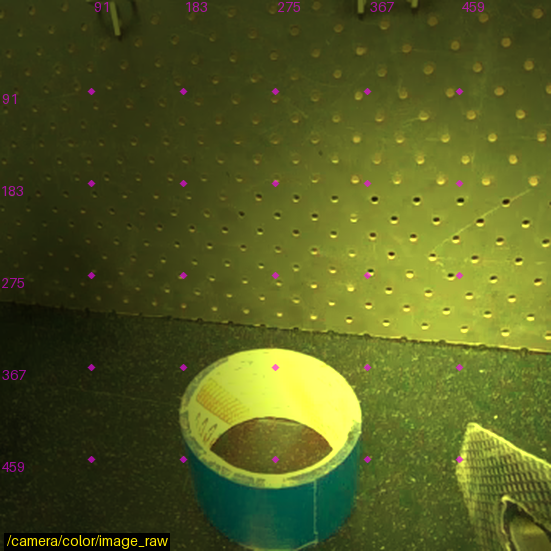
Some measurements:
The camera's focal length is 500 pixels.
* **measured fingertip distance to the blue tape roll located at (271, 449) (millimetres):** 204
